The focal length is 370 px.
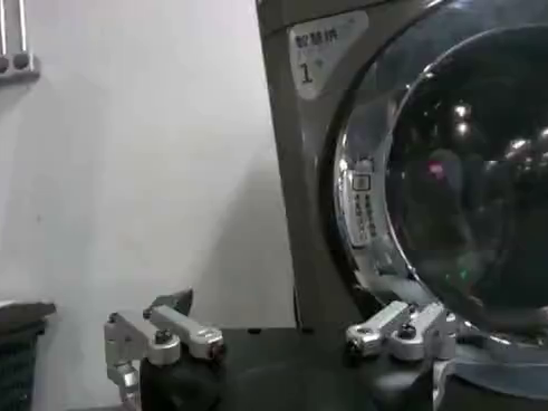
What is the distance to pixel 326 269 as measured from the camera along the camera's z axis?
55.6 cm

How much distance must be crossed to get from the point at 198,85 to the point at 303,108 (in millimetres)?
902

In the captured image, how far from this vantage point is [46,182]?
1404 mm

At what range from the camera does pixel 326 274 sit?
55.6 cm

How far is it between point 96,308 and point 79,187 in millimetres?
464

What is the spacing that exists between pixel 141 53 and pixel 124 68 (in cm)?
8.9

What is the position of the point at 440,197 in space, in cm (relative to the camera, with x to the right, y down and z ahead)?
(24.8, -1.2, 56.0)

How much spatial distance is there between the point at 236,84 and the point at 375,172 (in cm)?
97.2

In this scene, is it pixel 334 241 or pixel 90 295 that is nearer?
pixel 334 241

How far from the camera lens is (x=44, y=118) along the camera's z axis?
4.696 ft

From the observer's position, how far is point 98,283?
1.335 metres

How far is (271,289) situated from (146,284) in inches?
17.95

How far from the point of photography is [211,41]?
53.83 inches

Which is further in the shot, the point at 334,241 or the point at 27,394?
the point at 27,394

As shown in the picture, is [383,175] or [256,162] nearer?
[383,175]

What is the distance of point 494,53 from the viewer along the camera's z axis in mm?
522

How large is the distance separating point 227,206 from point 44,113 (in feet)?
2.783

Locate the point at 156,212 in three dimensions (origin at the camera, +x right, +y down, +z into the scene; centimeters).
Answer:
(-42.9, 2.7, 133.4)

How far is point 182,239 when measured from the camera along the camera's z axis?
1.312m

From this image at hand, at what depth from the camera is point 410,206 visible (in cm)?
54.9

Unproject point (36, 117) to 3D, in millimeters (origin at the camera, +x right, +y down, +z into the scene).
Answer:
(-953, -351, 1436)
